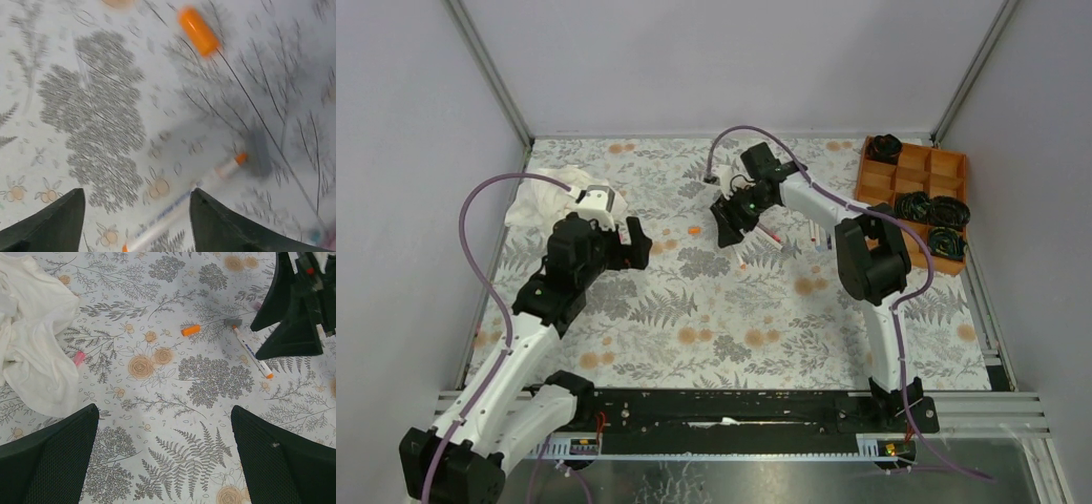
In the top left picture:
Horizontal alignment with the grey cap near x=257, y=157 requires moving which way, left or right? right
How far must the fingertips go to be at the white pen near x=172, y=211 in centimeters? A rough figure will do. 6
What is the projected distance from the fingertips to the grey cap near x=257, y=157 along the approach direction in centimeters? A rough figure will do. 3
